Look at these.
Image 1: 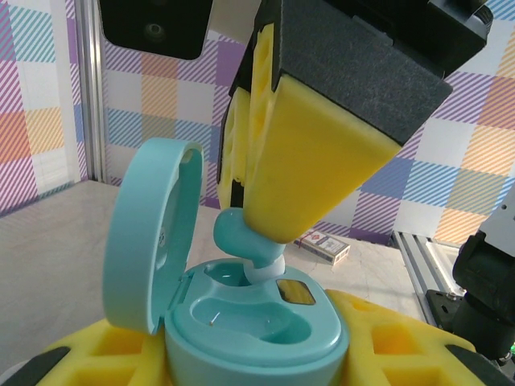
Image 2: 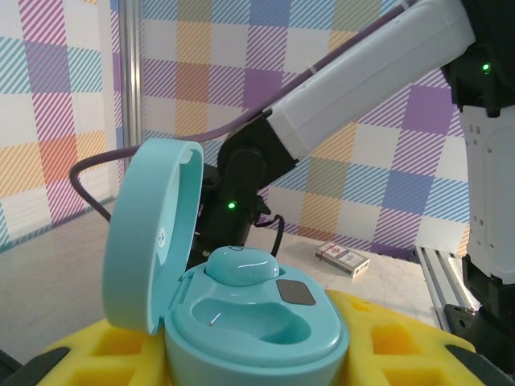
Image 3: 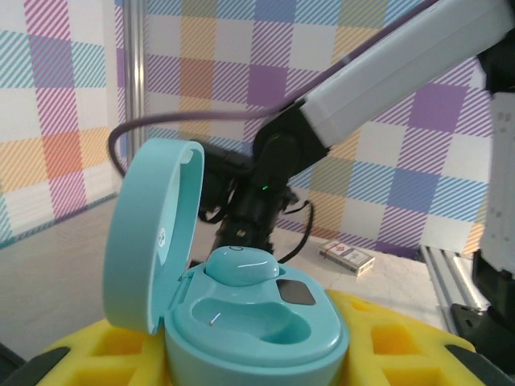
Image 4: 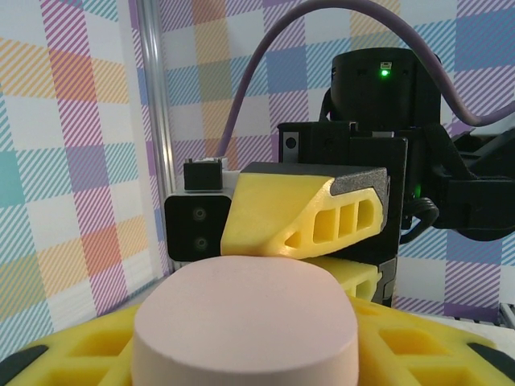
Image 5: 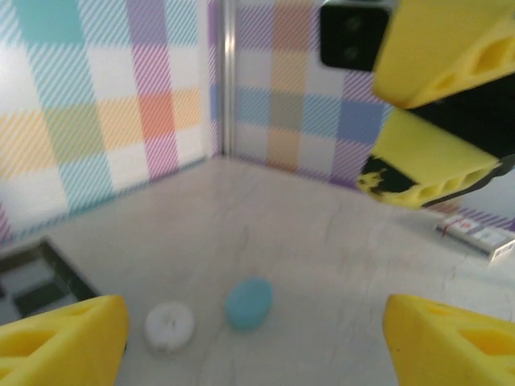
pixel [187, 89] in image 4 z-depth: 77.9 centimetres
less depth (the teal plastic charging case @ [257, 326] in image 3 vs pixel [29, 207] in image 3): The teal plastic charging case @ [257, 326] in image 3
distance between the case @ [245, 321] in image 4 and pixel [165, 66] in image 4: 84.1 centimetres
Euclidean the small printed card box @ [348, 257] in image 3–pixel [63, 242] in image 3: 52.0 centimetres
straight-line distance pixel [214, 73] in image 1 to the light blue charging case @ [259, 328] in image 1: 68.1 centimetres
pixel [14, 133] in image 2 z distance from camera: 55.3 centimetres
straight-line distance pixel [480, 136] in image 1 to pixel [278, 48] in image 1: 69.0 centimetres
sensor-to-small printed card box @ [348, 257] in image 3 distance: 58.2 centimetres
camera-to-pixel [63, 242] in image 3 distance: 56.7 centimetres
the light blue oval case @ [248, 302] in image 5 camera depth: 32.4 centimetres
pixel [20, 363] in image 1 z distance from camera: 29.4 centimetres
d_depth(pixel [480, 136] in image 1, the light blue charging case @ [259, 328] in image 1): 53.9 centimetres
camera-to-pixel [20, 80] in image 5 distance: 43.8 centimetres
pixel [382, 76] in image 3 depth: 27.5 centimetres
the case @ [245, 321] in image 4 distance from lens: 5.6 centimetres
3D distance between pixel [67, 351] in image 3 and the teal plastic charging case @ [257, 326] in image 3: 3.6 centimetres
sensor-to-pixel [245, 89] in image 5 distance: 79.0 centimetres
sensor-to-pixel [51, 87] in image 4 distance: 56.8 centimetres
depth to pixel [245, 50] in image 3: 70.3 centimetres
